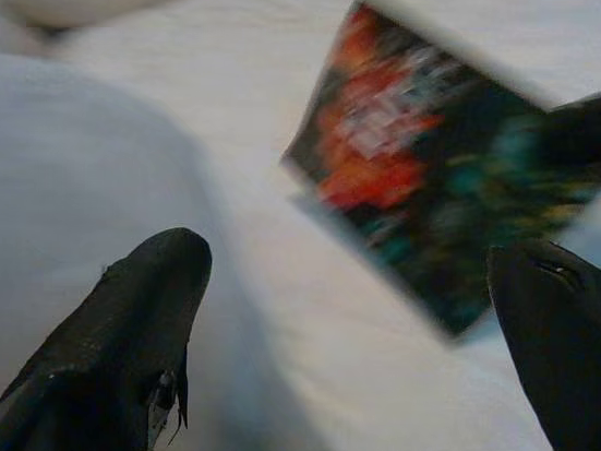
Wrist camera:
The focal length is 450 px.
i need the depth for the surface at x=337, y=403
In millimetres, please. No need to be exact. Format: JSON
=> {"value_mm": 293}
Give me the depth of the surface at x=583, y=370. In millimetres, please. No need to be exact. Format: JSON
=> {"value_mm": 70}
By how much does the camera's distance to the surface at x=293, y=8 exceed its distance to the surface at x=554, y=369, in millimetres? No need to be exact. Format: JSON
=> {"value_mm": 786}
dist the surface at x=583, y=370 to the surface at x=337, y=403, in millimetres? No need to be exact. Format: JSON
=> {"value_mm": 243}
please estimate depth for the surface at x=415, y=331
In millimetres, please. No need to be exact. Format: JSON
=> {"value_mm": 315}
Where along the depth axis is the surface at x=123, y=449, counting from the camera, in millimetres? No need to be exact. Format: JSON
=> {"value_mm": 67}
